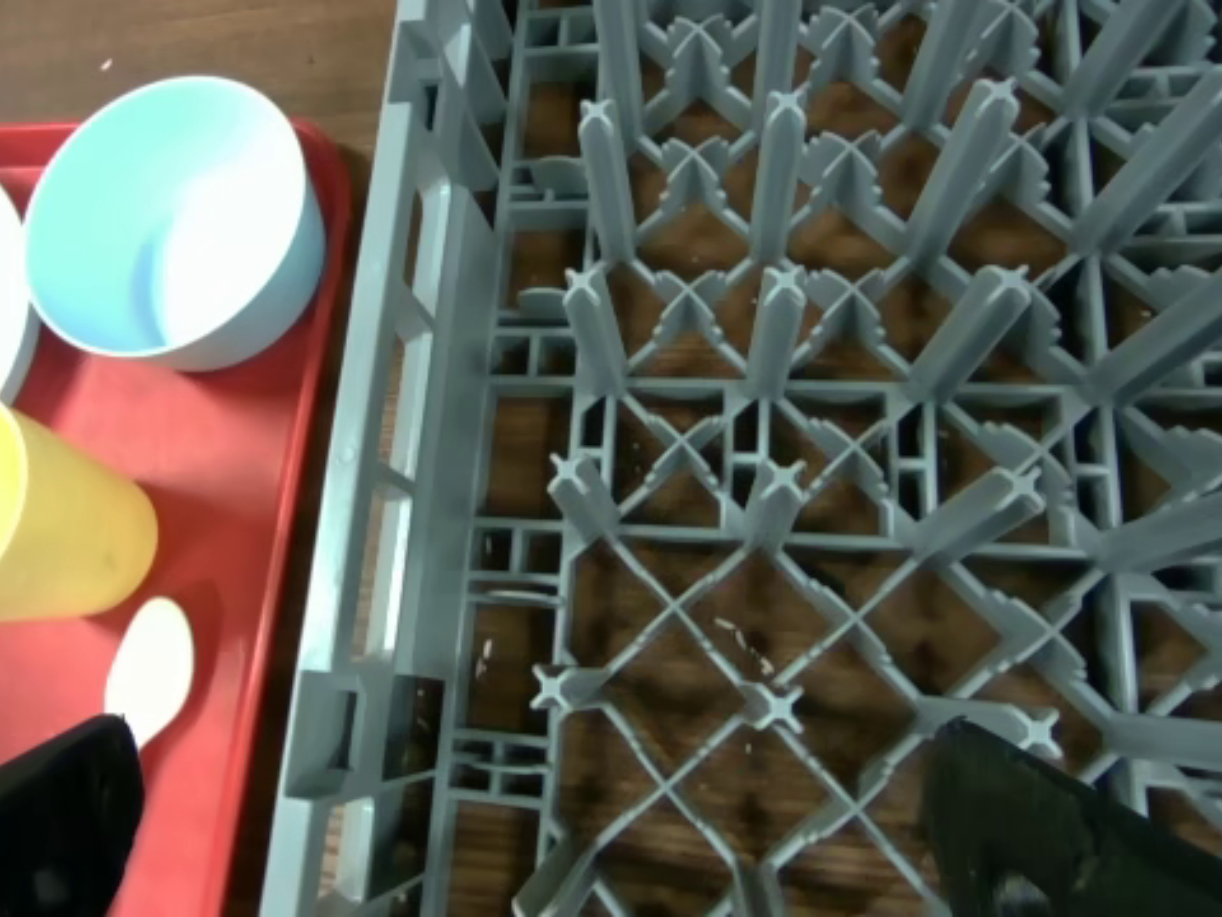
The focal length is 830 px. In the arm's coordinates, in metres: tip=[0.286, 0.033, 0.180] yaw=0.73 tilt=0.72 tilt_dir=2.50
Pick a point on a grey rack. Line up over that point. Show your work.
Grey rack: pixel (1154, 329)
Spot straight below the gripper: (630, 717)
Error right in the image ≈ 0.149 m
Error up in the image ≈ 0.105 m
Image right, in the arm's axes = (cos(yaw), sin(yaw)) = (cos(0.73), sin(0.73)) = (0.745, 0.667)
Image up, in the arm's axes = (-sin(yaw), cos(yaw)) = (-0.667, 0.745)
Move = error right × image right + error up × image up = 0.149 × (0.745, 0.667) + 0.105 × (-0.667, 0.745) = (0.041, 0.178) m
Target = tip + move = (0.286, 0.033) + (0.041, 0.178) = (0.327, 0.211) m
Distance to move = √(0.041² + 0.178²) = 0.183 m
Already lined up (within 0.02 m)? 0.183 ≥ 0.02, so no
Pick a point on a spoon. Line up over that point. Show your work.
Spoon: pixel (151, 671)
Spot straight below the gripper: (630, 717)
Error right in the image ≈ -0.182 m
Error up in the image ≈ 0.014 m
Image right, in the arm's axes = (cos(yaw), sin(yaw)) = (cos(0.73), sin(0.73)) = (0.745, 0.667)
Image up, in the arm's axes = (-sin(yaw), cos(yaw)) = (-0.667, 0.745)
Move = error right × image right + error up × image up = -0.182 × (0.745, 0.667) + 0.014 × (-0.667, 0.745) = (-0.145, -0.111) m
Target = tip + move = (0.286, 0.033) + (-0.145, -0.111) = (0.141, -0.078) m
Distance to move = √((-0.145)² + (-0.111)²) = 0.183 m
Already lined up (within 0.02 m)? 0.183 ≥ 0.02, so no
